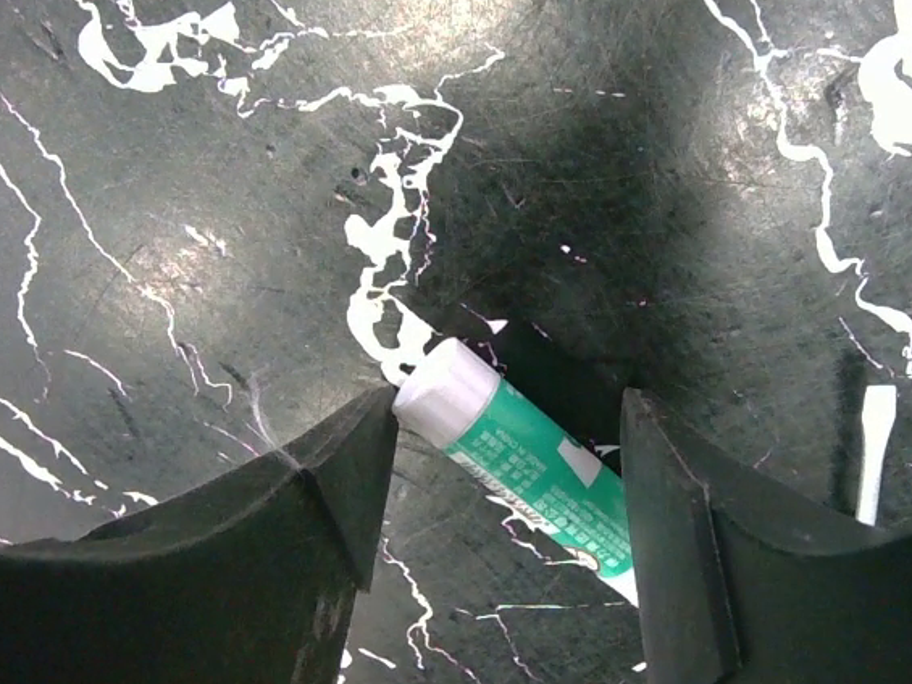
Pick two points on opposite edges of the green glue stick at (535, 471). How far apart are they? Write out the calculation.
Actual span: about 1.8 cm
Opposite edges: (513, 501), (566, 432)
Span in pixels = sqrt((566 - 513)^2 + (501 - 432)^2) = 87 px
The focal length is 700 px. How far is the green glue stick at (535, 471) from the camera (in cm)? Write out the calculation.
Depth = focal length * actual span / span in pixels = 700 * 1.8 / 87 = 14.5 cm
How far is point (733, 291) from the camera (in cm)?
14.0
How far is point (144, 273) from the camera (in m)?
0.148
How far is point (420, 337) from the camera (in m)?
0.150
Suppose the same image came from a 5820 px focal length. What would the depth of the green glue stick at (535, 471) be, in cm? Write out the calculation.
Depth = focal length * actual span / span in pixels = 5820 * 1.8 / 87 = 120.4 cm
